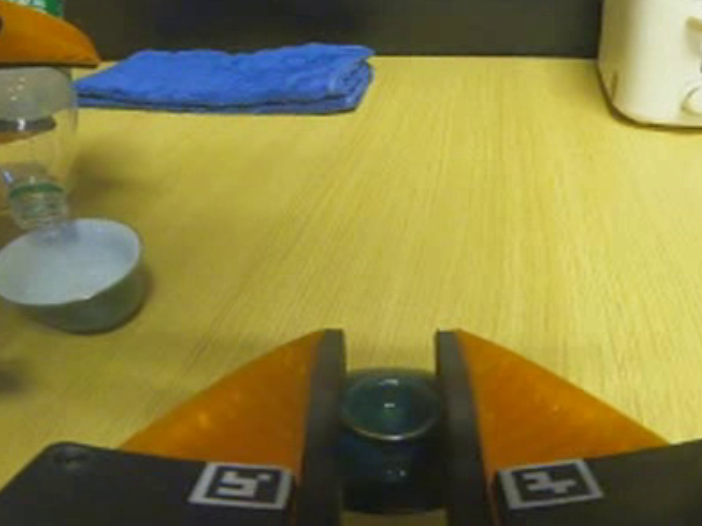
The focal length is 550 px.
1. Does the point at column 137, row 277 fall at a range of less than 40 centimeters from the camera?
yes
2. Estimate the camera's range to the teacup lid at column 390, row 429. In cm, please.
11.7 centimeters
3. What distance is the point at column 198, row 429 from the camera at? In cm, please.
10.1 centimeters
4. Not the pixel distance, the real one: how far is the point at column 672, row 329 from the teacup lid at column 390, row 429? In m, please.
0.176 meters
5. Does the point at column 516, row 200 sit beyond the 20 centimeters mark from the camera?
yes
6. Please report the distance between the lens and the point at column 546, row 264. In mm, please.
276 millimeters
